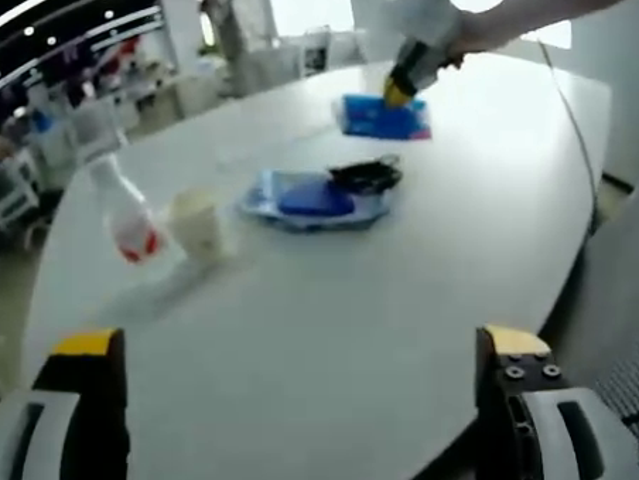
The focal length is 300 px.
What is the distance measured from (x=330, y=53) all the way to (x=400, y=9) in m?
2.160

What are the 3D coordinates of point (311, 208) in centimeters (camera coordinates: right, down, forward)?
(-1.0, -4.2, 40.6)

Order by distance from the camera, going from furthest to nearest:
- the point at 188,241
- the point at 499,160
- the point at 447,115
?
the point at 447,115 > the point at 499,160 > the point at 188,241

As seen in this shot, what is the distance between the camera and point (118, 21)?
348.3 centimetres

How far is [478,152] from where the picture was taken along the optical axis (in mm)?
494

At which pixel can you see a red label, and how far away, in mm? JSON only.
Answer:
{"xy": [139, 247], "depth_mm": 277}

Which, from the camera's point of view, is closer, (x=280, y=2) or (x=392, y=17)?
(x=392, y=17)

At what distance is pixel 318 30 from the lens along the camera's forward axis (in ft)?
8.113

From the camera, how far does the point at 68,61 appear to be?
5.710ft

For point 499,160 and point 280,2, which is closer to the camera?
point 499,160

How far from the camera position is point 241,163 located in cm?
58.9

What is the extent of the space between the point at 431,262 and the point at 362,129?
199 millimetres

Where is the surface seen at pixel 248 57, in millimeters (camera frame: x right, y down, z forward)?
(-467, -1220, 1710)

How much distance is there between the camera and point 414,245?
0.346 metres

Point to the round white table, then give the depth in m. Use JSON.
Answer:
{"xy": [397, 299], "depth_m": 0.293}

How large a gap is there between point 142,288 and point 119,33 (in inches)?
239.41

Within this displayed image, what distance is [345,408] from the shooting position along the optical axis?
216 millimetres

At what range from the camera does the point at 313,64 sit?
2.206m

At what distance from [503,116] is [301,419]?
77.1 centimetres

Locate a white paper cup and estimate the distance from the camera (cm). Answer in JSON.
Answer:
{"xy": [197, 225], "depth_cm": 31.5}
